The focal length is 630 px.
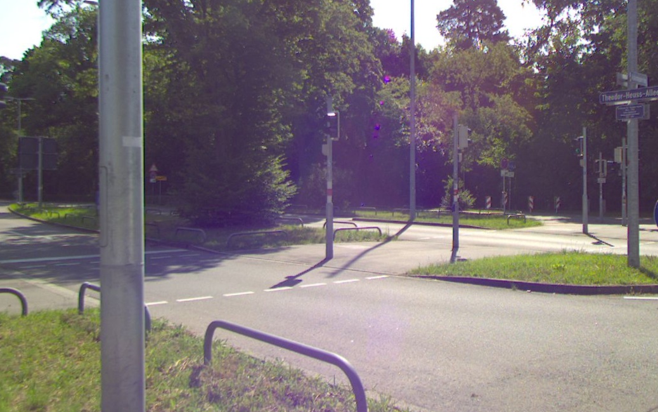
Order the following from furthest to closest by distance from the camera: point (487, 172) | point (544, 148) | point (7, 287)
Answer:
point (487, 172) > point (544, 148) > point (7, 287)

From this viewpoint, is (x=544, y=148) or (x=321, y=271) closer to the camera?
(x=321, y=271)

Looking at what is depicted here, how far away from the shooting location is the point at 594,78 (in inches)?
1958

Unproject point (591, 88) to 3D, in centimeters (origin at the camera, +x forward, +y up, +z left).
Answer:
(4238, 781, -1823)

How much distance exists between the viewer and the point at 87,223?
25.6 metres

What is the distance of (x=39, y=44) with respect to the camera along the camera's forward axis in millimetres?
74494

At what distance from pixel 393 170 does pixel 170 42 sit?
33.4 m

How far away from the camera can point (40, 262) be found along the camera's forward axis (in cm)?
1378

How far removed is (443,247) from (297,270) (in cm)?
494

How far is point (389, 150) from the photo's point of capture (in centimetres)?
5571

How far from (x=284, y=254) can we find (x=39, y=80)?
67434mm

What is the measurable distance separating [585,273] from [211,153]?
1571 cm

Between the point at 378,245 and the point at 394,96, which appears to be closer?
the point at 378,245

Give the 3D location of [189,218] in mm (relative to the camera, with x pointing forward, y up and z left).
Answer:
(23458, -414, 5085)

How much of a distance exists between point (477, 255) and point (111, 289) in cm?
769

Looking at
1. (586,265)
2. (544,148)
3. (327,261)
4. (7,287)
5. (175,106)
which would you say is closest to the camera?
(7,287)

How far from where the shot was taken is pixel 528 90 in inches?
1895

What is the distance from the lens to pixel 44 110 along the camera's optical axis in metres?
76.7

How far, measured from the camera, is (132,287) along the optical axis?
32.9ft

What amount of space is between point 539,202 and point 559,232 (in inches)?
1043

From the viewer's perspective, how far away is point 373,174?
5995cm

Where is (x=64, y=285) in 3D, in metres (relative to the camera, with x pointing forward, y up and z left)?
(10.42, -1.21, 4.22)

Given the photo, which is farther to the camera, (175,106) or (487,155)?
(487,155)
